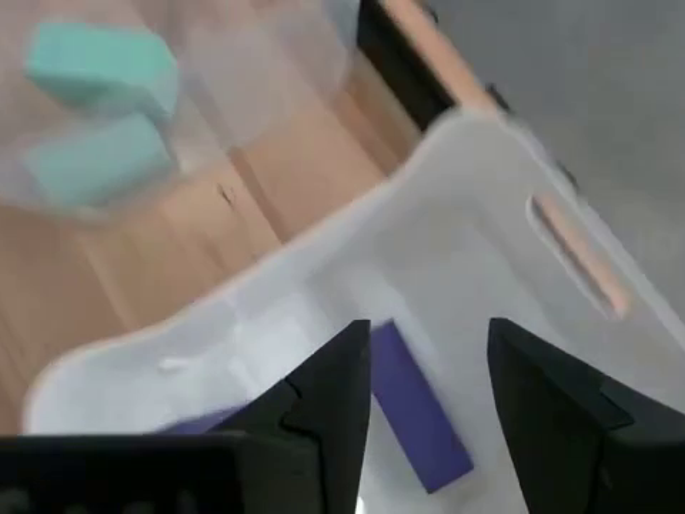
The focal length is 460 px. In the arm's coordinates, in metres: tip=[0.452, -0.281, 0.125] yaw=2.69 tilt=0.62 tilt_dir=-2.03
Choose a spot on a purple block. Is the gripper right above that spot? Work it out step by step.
Purple block: at (417, 409)
Going straight down, the gripper lands at: (414, 359)
Offset right in the picture ≈ 0.002 m
Offset up in the picture ≈ -0.021 m
Picture right, in the arm's axes = (cos(yaw), sin(yaw)) = (cos(2.69), sin(2.69)) = (-0.900, 0.436)
Picture up, in the arm's axes = (-sin(yaw), cos(yaw)) = (-0.436, -0.900)
Move = offset right * picture right + offset up * picture up = 0.002 * (-0.900, 0.436) + (-0.021) * (-0.436, -0.900) = (0.007, 0.020) m
New position = tip + move = (0.452, -0.281) + (0.007, 0.020) = (0.459, -0.261) m
Distance to move = sqrt(0.007^2 + 0.020^2) = 0.021 m
Lined up (within 0.02 m)? 0.021 >= 0.02, so no
